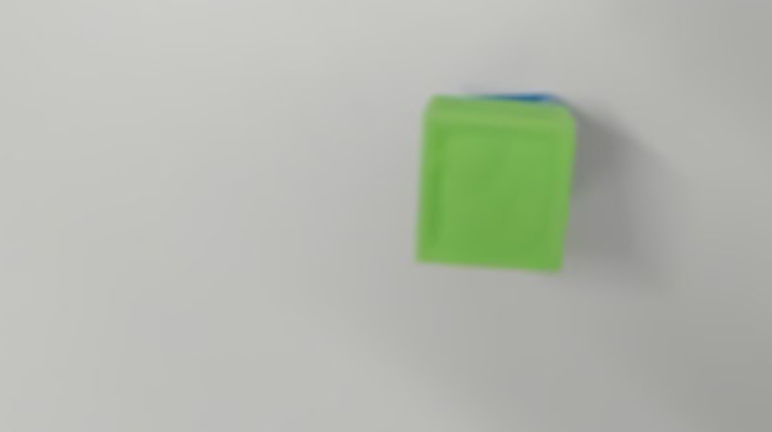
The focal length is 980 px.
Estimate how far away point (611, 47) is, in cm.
44.2
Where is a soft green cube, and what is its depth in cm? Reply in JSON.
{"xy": [497, 154], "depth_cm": 35.1}
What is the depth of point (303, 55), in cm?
44.3
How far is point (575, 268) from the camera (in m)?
0.469
